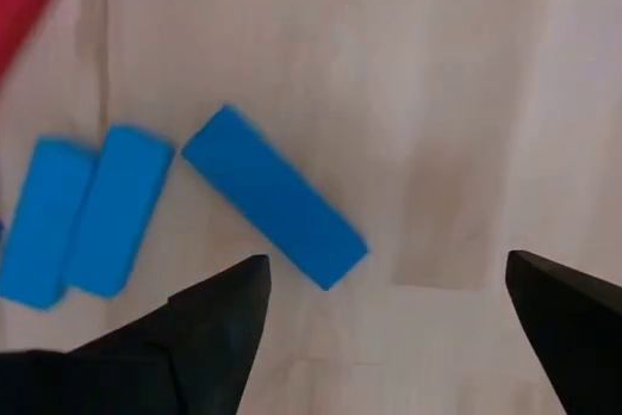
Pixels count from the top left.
Suppose the picture is rotated 270 degrees counterclockwise. Is the small rectangular block at [29, 279] then in the top or bottom half?
=> Top.
If I want to set a napkin beside the small rectangular block at [29, 279] on the side facing the blue block at [230, 154], which side of the small rectangular block at [29, 279] is that in the image, left or right?
=> Right.
